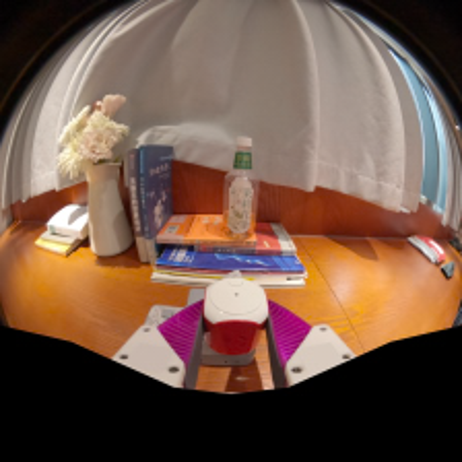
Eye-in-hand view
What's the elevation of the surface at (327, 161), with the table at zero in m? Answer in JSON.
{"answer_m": 0.232}

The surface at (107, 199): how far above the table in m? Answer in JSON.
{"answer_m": 0.134}

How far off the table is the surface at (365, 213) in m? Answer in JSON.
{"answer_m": 0.090}

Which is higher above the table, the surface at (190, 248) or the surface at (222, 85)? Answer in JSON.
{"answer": "surface at (222, 85)"}

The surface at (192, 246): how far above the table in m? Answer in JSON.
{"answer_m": 0.030}

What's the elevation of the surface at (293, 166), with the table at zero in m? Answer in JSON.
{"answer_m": 0.206}

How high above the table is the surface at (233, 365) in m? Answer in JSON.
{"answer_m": 0.000}

